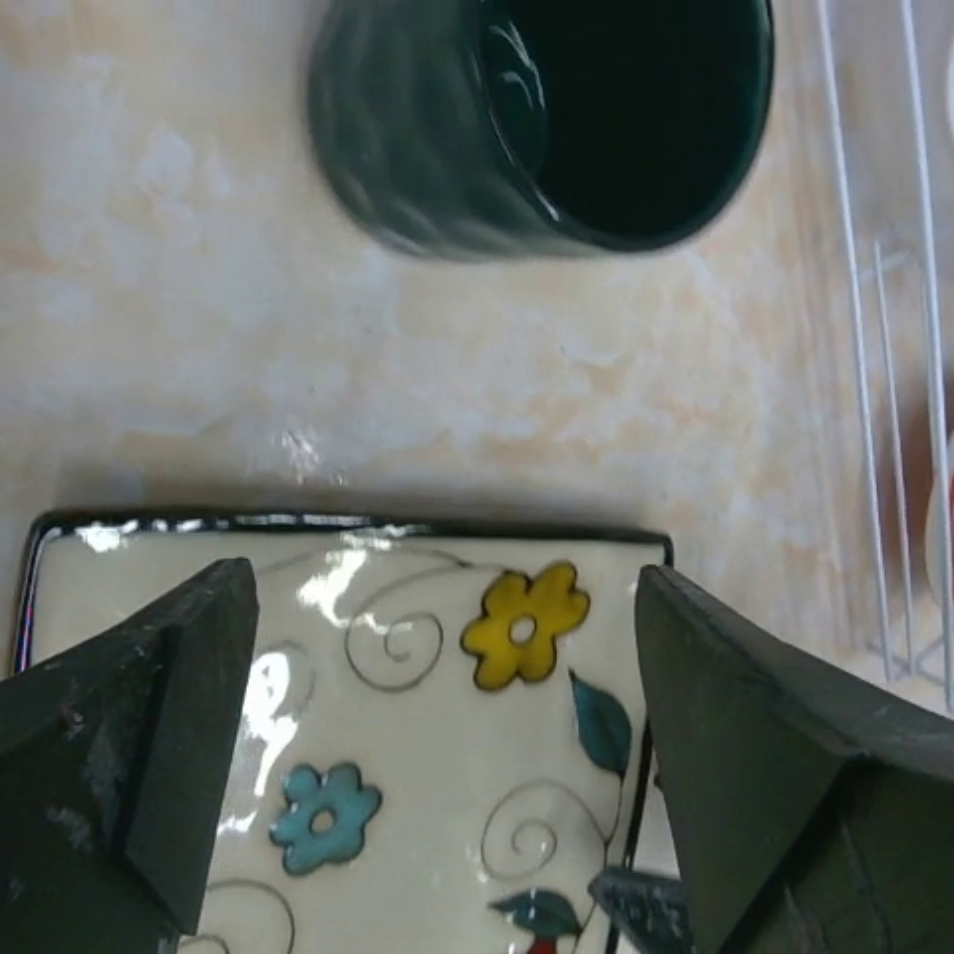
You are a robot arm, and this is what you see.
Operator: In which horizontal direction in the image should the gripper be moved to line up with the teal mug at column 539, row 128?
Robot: right
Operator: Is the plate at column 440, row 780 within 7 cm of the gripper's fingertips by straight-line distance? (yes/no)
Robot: no
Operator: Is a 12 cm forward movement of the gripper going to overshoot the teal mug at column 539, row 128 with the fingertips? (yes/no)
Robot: no
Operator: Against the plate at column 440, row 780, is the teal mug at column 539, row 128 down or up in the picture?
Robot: up
